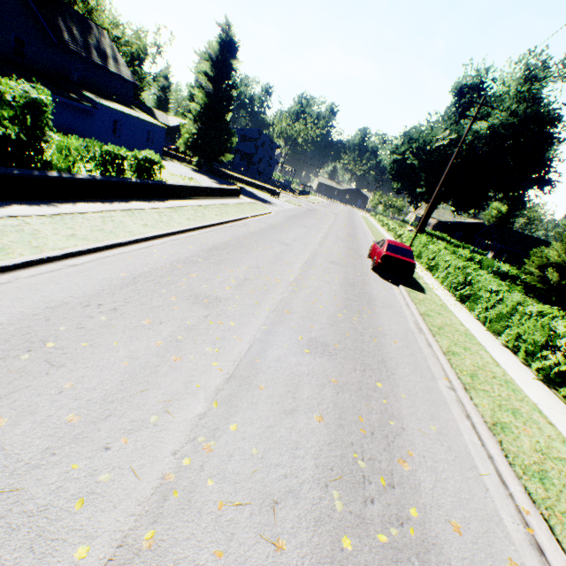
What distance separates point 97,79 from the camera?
29391mm

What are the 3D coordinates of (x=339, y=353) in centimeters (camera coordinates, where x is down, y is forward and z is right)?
(150, 604, 120)

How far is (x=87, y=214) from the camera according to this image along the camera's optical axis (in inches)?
333

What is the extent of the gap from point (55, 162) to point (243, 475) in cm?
1225

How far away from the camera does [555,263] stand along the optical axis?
24.1m

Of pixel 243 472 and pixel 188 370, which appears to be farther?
pixel 188 370

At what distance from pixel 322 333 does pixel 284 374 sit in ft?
6.65

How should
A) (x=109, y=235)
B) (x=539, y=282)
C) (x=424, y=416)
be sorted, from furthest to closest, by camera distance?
(x=539, y=282) → (x=109, y=235) → (x=424, y=416)

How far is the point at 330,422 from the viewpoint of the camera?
416cm

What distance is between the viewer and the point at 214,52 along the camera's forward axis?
3219 centimetres

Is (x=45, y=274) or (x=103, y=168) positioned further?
(x=103, y=168)

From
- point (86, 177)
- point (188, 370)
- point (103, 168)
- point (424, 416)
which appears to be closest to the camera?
point (188, 370)

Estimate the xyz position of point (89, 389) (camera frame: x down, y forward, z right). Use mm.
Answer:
(1278, 3395, -2318)

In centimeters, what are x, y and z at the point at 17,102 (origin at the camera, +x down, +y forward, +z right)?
(-548, 858, -806)

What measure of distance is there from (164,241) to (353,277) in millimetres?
7583

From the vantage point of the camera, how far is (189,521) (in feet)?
8.32

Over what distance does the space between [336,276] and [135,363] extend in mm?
8695

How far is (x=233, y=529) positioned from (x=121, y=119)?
1379 inches

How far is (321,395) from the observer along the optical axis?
15.2 ft

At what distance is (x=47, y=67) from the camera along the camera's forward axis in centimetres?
2481

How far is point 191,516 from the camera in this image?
2568 millimetres

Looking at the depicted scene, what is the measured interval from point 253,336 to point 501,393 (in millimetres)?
5893

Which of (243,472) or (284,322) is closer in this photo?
(243,472)
